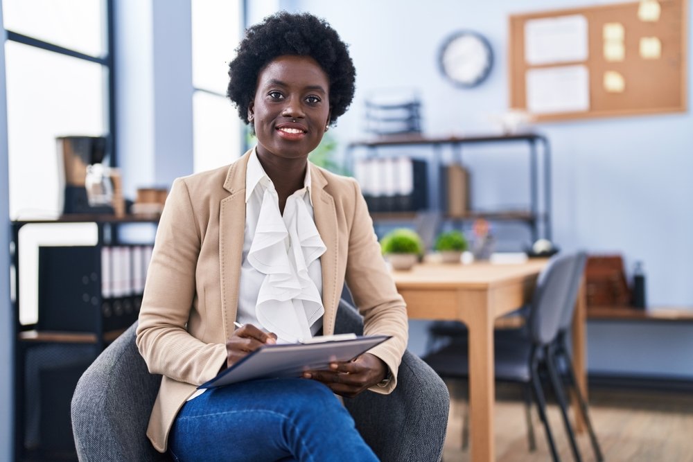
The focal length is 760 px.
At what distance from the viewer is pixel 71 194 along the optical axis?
2633 mm

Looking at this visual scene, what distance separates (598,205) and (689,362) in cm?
99

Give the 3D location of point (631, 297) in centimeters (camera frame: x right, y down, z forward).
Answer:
(158, 37, 420)

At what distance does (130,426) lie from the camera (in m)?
1.42

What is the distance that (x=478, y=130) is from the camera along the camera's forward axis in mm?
4605

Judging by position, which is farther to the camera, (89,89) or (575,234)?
(575,234)

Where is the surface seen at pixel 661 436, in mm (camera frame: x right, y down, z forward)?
(1354, 882, 3252)

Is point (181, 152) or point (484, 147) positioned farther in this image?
point (484, 147)

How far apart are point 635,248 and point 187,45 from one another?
268 centimetres

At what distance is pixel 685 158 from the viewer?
4.16 m

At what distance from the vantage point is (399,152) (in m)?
4.80

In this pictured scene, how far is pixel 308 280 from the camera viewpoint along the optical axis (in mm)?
1567

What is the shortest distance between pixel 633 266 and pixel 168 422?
11.4 feet

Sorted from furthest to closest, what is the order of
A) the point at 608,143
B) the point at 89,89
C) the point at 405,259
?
1. the point at 608,143
2. the point at 89,89
3. the point at 405,259

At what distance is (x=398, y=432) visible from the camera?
1554mm

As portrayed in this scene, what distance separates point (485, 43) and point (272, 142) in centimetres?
326

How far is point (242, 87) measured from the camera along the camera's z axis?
1.67 m

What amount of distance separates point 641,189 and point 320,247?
318cm

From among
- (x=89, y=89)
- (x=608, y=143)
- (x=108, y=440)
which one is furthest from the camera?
(x=608, y=143)

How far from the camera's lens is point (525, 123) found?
4.40 metres

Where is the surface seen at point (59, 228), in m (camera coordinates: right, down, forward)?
(-1.19, -0.01, 3.15)

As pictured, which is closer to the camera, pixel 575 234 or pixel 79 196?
pixel 79 196

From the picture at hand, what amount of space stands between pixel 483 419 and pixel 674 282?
2509 mm
